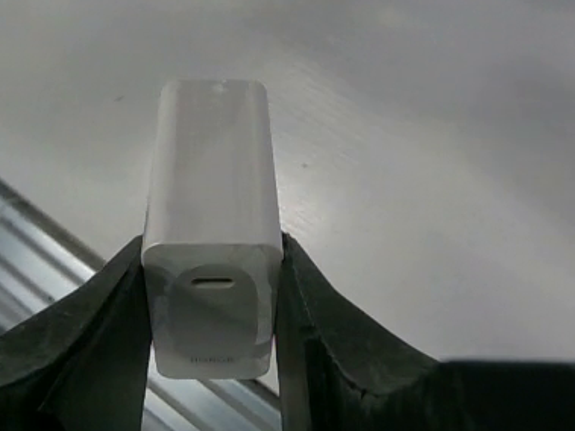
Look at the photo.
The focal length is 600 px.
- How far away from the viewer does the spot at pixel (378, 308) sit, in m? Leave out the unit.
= 0.369
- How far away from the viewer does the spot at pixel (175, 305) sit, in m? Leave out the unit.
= 0.100
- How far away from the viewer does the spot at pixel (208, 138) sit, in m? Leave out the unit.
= 0.140
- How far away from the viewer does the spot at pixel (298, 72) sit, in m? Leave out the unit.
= 0.372
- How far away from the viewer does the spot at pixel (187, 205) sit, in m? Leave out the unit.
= 0.124
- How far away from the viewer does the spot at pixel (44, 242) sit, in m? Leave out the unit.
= 0.451
